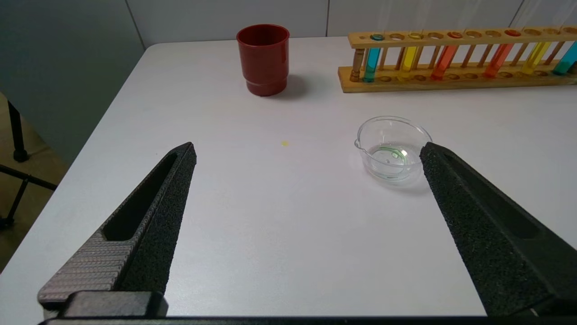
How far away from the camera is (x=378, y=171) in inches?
13.87

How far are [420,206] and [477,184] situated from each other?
0.253 meters

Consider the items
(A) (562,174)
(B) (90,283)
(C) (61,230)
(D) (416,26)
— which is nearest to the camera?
(B) (90,283)

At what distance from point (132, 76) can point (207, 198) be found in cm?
32.7

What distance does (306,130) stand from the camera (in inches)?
16.42

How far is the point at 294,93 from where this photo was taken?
47.6cm

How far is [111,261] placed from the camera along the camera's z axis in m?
0.069

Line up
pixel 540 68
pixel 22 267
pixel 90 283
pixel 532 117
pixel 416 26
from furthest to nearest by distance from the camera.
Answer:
pixel 416 26 > pixel 540 68 > pixel 532 117 > pixel 22 267 > pixel 90 283

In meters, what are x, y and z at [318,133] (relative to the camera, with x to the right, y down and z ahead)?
(0.047, -0.037, 0.412)

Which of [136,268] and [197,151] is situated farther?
[197,151]

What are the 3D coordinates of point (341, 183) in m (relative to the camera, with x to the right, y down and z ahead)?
(0.068, 0.028, 0.353)

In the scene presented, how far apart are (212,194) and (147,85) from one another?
0.277 metres

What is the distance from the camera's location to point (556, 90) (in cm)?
46.8

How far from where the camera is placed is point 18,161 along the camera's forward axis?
144.1cm

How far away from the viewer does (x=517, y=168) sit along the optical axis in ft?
1.188

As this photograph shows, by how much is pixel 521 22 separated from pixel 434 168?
0.742 metres

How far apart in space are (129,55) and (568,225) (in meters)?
0.822

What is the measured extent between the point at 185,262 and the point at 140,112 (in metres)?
0.274

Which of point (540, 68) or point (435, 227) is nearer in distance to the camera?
point (435, 227)

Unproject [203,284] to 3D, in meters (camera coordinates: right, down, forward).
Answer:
(-0.078, 0.119, 0.278)

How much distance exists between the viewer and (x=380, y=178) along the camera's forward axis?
35.7 centimetres

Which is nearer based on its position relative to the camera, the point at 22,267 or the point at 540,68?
the point at 22,267

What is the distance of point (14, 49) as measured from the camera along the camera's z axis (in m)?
0.666
